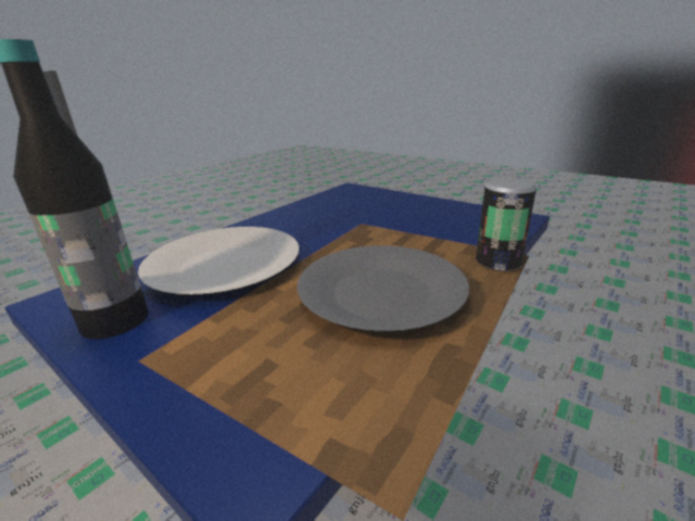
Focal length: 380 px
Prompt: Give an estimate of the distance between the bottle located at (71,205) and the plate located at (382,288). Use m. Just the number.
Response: 0.359

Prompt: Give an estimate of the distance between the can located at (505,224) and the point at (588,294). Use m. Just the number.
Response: 1.777

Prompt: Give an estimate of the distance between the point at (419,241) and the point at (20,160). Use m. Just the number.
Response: 0.529

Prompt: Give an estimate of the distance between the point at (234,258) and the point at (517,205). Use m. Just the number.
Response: 0.426

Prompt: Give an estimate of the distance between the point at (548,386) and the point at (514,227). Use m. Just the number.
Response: 1.145

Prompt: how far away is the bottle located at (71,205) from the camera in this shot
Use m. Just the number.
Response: 0.374

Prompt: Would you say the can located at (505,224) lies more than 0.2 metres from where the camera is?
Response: yes

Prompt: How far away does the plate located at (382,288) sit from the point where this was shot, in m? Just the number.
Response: 0.510

